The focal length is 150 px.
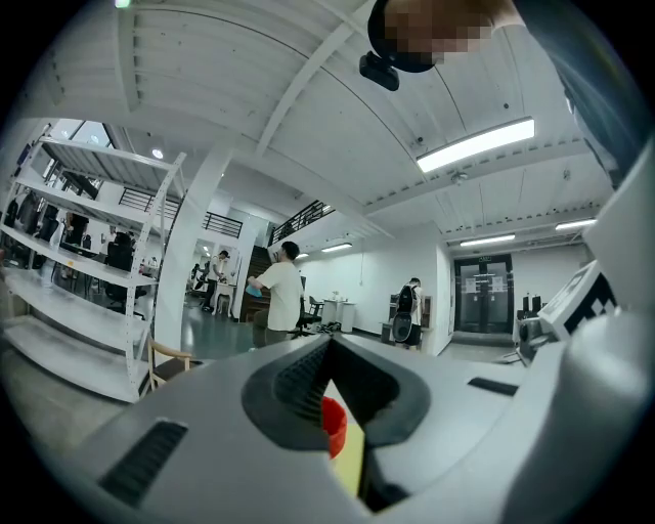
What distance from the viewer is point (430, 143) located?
1.240 m

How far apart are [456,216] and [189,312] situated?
5.551 metres

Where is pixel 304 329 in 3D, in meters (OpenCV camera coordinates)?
(-0.464, 1.332, 2.837)

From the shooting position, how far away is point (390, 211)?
271.4cm

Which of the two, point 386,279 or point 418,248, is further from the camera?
point 386,279

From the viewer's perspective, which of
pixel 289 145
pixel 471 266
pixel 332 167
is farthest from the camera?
pixel 471 266

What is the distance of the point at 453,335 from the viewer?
373.2cm

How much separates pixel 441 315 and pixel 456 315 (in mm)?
2103

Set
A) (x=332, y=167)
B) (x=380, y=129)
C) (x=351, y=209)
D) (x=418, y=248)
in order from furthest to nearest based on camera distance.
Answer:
(x=418, y=248) > (x=351, y=209) > (x=332, y=167) > (x=380, y=129)

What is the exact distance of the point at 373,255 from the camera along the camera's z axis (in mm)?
3743

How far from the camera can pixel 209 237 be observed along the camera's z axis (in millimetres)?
4379

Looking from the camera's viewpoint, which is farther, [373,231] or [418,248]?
[373,231]

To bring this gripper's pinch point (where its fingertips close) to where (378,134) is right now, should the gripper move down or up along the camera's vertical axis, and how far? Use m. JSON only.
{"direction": "up", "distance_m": 1.374}

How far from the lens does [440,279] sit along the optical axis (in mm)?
2711

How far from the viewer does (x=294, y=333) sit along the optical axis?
2.498 metres

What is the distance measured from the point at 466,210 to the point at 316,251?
4.283 m

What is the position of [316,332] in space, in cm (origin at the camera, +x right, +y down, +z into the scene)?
(-25.2, 155.5, 317.1)

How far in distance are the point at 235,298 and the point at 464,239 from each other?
5343 mm

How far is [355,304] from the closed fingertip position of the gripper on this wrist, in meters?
3.895

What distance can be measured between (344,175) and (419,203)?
136.9 cm

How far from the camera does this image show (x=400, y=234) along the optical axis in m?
3.286

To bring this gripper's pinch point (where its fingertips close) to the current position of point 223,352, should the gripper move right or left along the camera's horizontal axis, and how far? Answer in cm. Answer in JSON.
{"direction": "left", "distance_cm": 121.2}

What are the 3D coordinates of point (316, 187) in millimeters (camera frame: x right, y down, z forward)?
(-165, -1038, 2071)

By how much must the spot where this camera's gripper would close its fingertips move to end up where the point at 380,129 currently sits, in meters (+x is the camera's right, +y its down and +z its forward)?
(0.519, -1.391, 1.137)

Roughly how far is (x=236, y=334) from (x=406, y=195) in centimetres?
334.1

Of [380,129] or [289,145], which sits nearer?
[380,129]

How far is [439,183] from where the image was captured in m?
1.659
